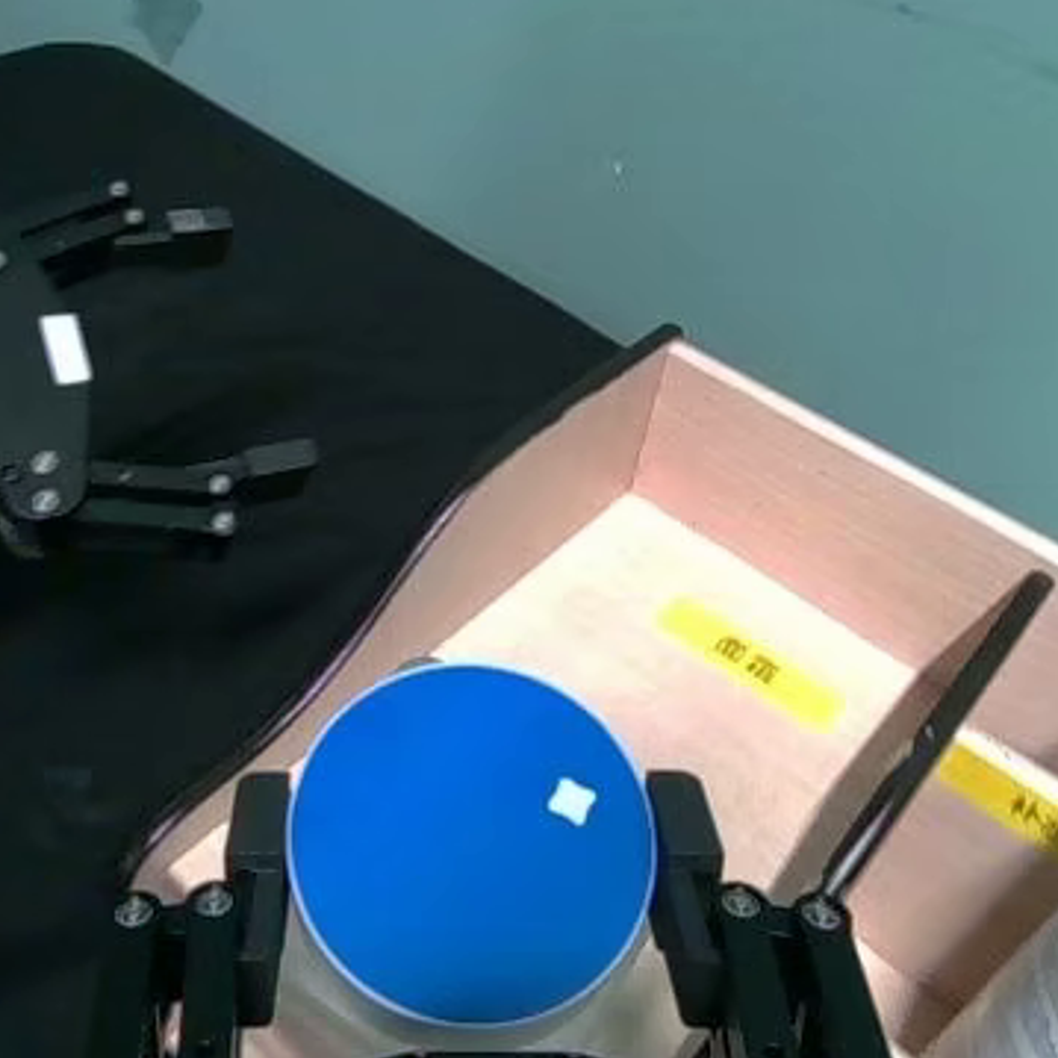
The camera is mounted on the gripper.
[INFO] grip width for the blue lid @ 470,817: 4.6cm
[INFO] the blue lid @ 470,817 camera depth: 14.9cm
